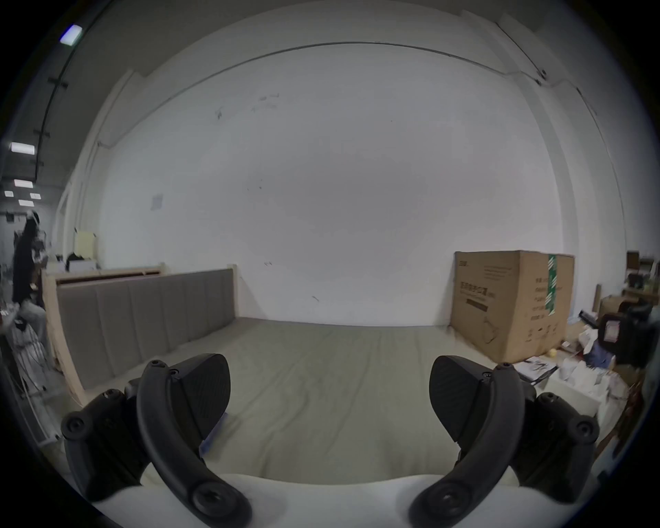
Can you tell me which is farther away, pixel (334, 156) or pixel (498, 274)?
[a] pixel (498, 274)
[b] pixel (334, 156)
b
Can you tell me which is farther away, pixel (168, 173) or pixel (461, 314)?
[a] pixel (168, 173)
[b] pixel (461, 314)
a
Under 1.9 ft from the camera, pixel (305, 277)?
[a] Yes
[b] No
b
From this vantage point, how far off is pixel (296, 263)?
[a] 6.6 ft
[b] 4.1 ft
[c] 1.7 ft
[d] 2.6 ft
b
